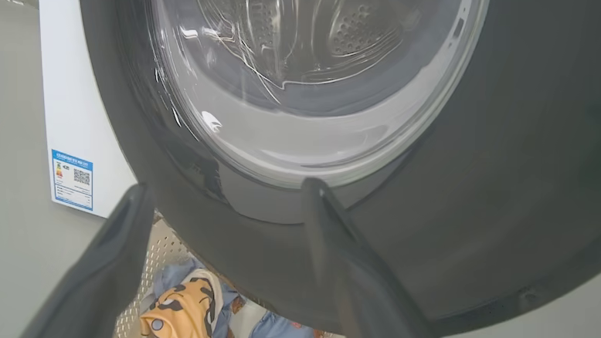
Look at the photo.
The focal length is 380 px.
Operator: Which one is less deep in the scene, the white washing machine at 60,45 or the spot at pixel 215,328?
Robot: It looks like the white washing machine at 60,45 is nearer.
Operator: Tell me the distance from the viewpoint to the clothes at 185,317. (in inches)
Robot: Close to 17.5in.
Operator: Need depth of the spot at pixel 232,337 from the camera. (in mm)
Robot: I'd say 551mm.
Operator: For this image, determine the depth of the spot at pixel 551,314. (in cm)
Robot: That's 85.8cm.
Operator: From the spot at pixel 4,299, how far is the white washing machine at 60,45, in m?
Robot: Approximately 0.355m.
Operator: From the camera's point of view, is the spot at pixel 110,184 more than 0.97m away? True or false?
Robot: false
